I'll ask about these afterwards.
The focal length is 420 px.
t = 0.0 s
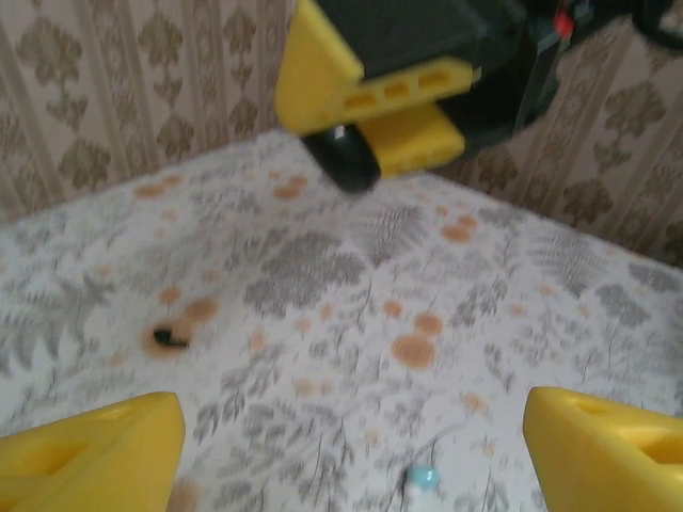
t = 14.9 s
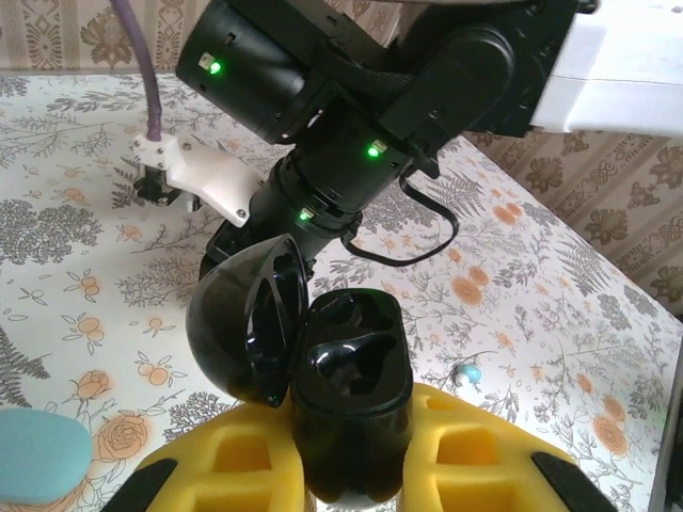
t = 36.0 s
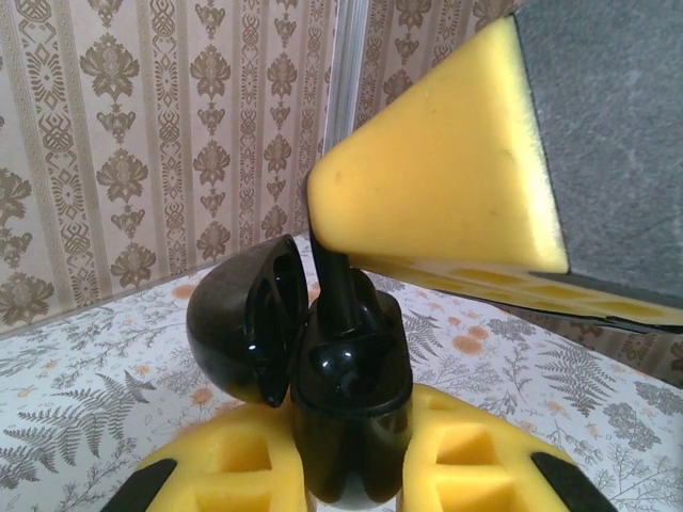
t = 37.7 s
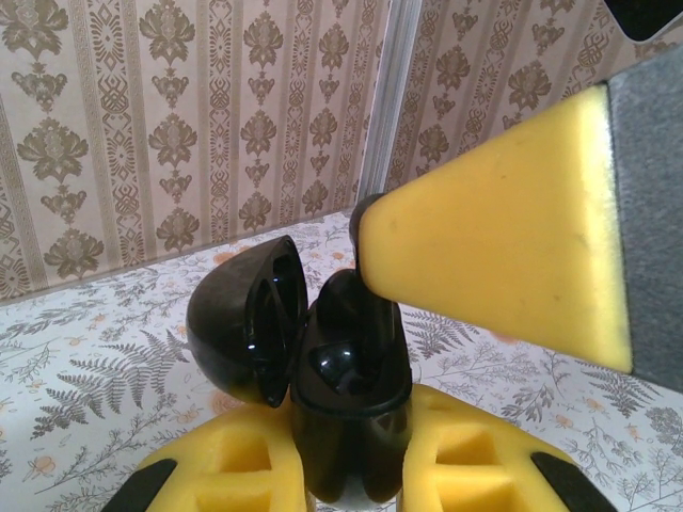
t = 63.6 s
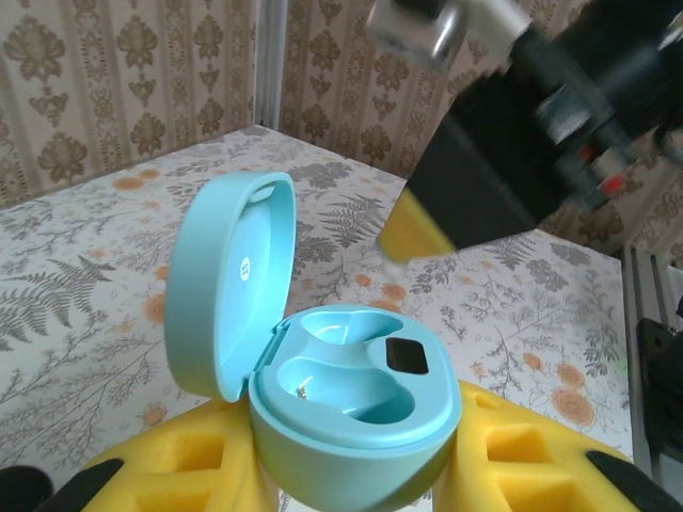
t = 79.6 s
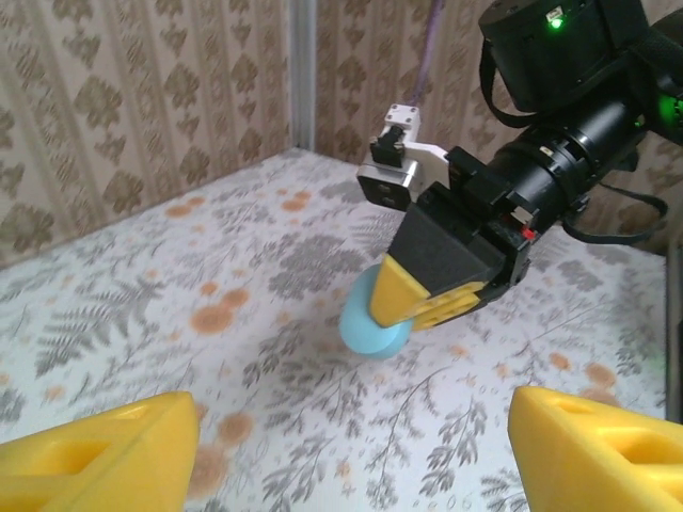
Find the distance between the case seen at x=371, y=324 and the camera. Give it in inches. about 10 in
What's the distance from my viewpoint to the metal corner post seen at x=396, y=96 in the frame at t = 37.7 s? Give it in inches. about 32 in
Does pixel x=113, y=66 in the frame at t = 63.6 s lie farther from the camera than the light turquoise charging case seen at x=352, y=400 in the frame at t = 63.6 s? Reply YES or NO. YES
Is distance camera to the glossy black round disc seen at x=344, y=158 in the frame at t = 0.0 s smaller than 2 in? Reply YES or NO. NO
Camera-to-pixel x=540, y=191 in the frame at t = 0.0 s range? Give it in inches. about 26 in
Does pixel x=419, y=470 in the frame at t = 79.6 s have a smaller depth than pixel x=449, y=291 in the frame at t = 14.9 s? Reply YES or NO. YES
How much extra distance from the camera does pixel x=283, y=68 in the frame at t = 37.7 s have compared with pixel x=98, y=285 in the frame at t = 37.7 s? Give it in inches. about 5 in
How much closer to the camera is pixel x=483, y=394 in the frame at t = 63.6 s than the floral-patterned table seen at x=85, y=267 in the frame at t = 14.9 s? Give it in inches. 9 in
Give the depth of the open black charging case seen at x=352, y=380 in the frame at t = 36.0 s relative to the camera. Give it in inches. about 3 in
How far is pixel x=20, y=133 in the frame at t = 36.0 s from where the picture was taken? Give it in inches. about 18 in
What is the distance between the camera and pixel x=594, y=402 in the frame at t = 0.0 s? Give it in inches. about 3 in
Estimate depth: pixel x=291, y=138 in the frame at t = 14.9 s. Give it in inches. about 9 in
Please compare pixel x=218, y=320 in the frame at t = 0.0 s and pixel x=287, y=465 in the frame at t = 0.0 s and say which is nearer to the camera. pixel x=287, y=465 in the frame at t = 0.0 s
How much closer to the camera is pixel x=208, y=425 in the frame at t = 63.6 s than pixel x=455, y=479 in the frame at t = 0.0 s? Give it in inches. 9 in
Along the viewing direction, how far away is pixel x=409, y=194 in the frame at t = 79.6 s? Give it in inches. about 11 in
